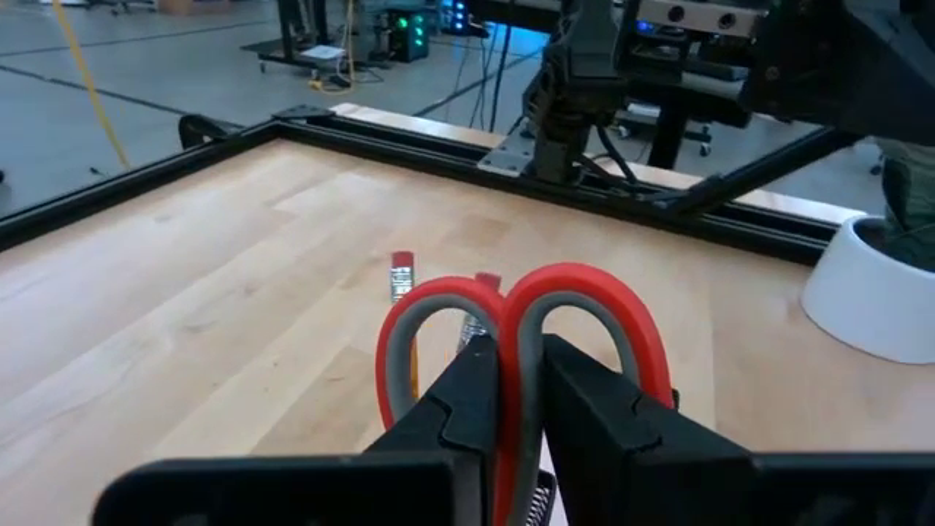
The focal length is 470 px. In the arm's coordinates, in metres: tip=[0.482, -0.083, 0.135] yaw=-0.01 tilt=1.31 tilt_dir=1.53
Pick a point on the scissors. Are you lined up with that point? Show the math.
Scissors: pixel (528, 316)
Going straight down, the gripper lands at: (515, 350)
Gap right in the image: about 0.000 m
Gap up in the image: about -0.005 m (measured in the arm's xy plane; from this camera angle, the point appears above the landing spot)
Image right, in the arm's axes = (cos(yaw), sin(yaw)) = (cos(-0.01), sin(-0.01)) = (1.000, -0.010)
Image up, in the arm's axes = (-sin(yaw), cos(yaw)) = (0.010, 1.000)
Move = gap right * image right + gap up * image up = 0.000 * (1.000, -0.010) + (-0.005) * (0.010, 1.000) = (0.000, -0.005) m
Target = tip + move = (0.482, -0.083) + (0.000, -0.005) = (0.482, -0.088) m
Length of the move = sqrt(0.000^2 + (-0.005)^2) = 0.005 m
Lined up (within 0.02 m)? 0.005 < 0.02, so yes
